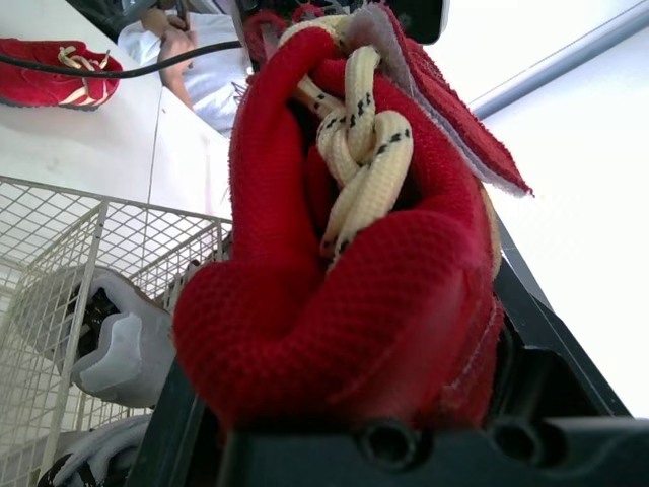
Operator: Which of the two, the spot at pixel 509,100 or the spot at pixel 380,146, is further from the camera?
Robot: spot at pixel 509,100
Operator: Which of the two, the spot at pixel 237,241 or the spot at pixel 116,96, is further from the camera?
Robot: spot at pixel 116,96
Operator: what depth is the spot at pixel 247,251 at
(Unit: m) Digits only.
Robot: 0.061
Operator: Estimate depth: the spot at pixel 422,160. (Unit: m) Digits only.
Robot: 0.061
